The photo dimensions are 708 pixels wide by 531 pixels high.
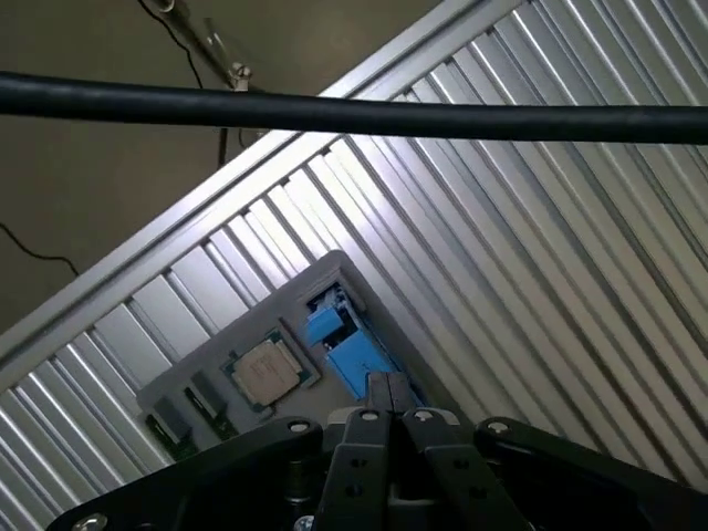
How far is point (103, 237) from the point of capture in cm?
117.3

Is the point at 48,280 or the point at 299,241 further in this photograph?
the point at 48,280

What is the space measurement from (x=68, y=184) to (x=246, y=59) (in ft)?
1.931

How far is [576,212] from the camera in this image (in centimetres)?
35.2

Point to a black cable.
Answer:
(354, 111)

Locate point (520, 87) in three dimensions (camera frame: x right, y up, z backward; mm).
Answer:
(134, 146, -347)

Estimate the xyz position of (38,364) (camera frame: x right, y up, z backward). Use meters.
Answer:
(-0.259, -0.077, -0.353)

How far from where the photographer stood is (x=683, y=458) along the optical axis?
0.368 meters

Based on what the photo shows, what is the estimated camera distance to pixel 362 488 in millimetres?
78

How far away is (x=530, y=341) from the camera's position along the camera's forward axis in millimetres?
359

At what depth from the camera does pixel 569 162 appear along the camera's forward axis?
35.0cm

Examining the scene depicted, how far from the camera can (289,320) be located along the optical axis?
34.5 cm

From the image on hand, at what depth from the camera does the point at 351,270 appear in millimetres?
347

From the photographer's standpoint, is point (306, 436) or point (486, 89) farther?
point (486, 89)

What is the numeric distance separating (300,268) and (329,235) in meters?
0.035

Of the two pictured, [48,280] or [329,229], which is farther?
[48,280]

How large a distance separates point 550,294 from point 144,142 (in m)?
1.145

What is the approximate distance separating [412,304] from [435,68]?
190 millimetres

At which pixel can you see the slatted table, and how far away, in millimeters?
(553, 221), 352 millimeters
